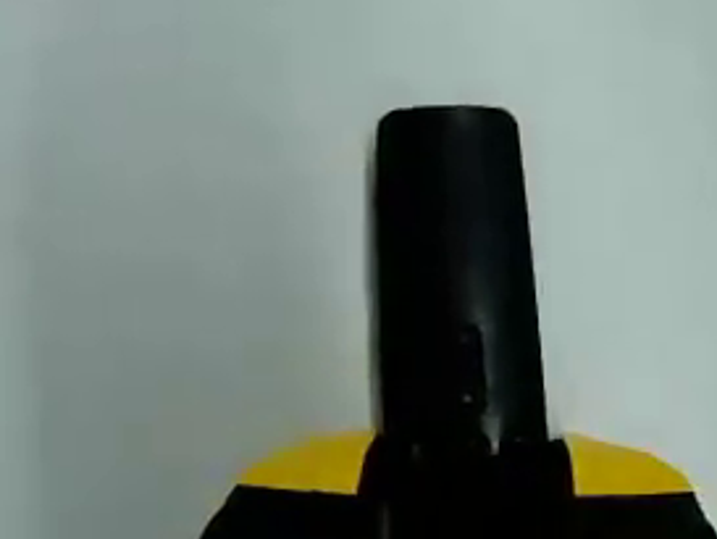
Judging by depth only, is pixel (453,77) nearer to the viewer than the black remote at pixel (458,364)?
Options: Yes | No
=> No
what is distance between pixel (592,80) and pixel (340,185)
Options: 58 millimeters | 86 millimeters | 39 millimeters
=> 86 millimeters
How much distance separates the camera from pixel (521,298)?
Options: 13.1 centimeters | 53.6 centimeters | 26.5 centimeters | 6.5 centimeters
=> 13.1 centimeters
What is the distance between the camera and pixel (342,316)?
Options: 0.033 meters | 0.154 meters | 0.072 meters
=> 0.154 meters
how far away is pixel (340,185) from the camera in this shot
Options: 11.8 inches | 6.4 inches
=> 6.4 inches
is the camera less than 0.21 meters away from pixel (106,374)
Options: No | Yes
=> Yes
